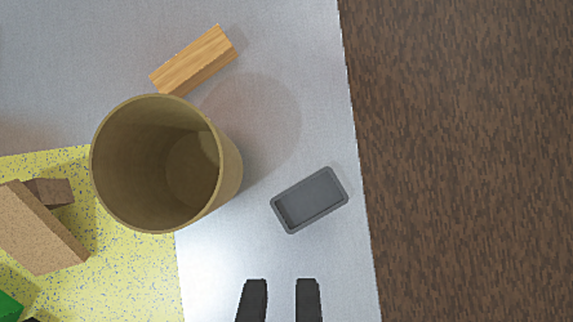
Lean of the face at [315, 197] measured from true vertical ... 90°
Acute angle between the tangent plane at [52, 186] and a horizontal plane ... 90°
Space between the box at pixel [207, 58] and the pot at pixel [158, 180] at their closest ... 4.1 centimetres
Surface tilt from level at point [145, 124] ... 84°
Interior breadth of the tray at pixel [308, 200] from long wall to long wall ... 4.2 centimetres
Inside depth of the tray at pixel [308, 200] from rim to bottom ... 1.0 centimetres
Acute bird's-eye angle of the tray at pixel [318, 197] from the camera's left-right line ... 31°
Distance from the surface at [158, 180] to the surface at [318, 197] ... 21.0 centimetres
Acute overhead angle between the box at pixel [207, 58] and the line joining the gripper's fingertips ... 33°
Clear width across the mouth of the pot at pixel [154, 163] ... 12.6 centimetres
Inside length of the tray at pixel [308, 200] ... 8.0 centimetres
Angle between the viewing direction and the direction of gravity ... 7°
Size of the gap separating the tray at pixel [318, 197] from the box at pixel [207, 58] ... 18.4 centimetres
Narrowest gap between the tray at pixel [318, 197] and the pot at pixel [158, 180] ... 4.5 centimetres
